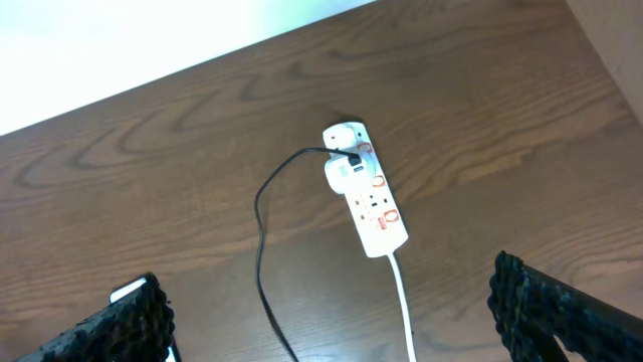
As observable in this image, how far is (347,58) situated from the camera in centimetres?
55.7

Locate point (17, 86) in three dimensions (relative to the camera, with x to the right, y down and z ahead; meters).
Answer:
(-0.479, -0.147, 0.515)

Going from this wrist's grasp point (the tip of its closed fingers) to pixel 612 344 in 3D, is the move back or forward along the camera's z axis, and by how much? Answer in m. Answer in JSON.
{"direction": "back", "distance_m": 0.038}

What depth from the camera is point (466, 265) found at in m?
0.465

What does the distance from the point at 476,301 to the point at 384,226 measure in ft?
0.540

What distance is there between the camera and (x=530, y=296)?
0.075 meters

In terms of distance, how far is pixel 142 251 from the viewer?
53.0 centimetres

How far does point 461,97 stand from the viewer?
1.701ft

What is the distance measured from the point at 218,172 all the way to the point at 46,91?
319 mm

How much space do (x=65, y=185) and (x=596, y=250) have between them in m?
0.847

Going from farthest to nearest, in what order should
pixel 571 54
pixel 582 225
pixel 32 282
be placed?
pixel 32 282 > pixel 571 54 > pixel 582 225

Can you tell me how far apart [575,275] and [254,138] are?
1.683 ft

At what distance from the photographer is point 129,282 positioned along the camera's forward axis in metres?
0.522

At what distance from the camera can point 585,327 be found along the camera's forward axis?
6.2 centimetres

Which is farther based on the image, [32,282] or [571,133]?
[32,282]

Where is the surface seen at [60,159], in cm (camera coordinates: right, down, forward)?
(-46.7, -3.6, 58.5)

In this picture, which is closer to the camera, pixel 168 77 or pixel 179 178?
pixel 179 178

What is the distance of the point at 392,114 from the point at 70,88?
54.5 cm

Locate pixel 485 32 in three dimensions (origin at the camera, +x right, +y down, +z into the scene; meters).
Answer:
(0.277, -0.243, 0.536)

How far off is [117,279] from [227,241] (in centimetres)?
19.4

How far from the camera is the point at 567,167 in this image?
47.6cm

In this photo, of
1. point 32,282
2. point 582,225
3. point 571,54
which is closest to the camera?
point 582,225

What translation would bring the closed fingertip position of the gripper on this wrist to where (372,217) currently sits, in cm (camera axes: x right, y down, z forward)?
(7.8, 2.0, 37.6)

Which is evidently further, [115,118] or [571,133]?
[115,118]

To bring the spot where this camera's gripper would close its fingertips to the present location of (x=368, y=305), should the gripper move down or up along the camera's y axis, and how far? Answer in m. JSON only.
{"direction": "down", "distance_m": 0.147}

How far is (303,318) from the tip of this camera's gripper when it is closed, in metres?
0.419

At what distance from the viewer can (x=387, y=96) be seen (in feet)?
1.753
